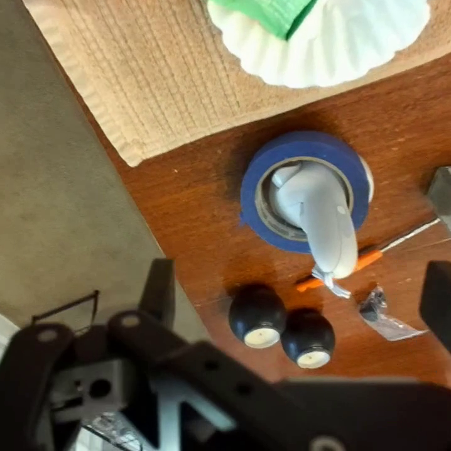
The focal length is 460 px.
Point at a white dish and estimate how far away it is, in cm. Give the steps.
Pixel: (352, 34)
Opposite edges: (225, 44), (414, 41)
Apparent size = sqrt((414 - 225)**2 + (44 - 41)**2) = 189 px
True size ~ 12.0 cm
Distance = focal length * true size / apparent size = 460 * 12.0 / 189 = 29.2 cm
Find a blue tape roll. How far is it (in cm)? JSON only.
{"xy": [304, 145], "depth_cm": 36.6}
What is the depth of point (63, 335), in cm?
10.7
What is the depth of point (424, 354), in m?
0.706
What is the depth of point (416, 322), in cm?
63.6
